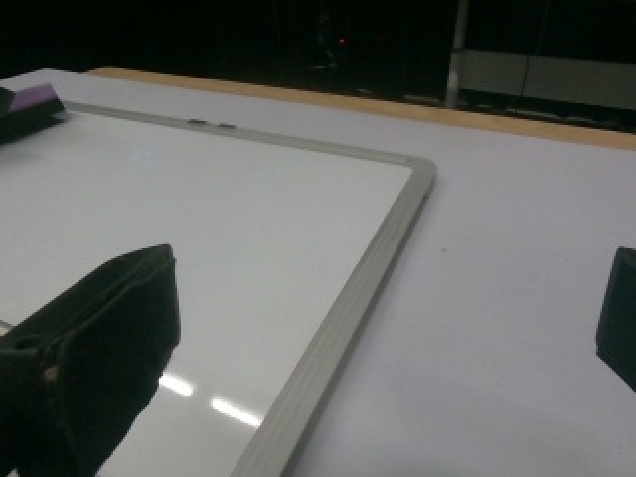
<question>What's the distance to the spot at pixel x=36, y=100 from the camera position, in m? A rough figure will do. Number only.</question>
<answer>0.43</answer>
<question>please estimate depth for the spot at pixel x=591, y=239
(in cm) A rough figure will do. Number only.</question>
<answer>26</answer>
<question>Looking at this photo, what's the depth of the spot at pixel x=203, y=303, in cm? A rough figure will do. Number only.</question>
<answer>23</answer>
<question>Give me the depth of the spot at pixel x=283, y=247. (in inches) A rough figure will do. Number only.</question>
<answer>10</answer>
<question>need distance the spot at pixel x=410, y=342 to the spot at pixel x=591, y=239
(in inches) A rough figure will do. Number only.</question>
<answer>6</answer>
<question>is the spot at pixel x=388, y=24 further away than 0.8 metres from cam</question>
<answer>yes</answer>
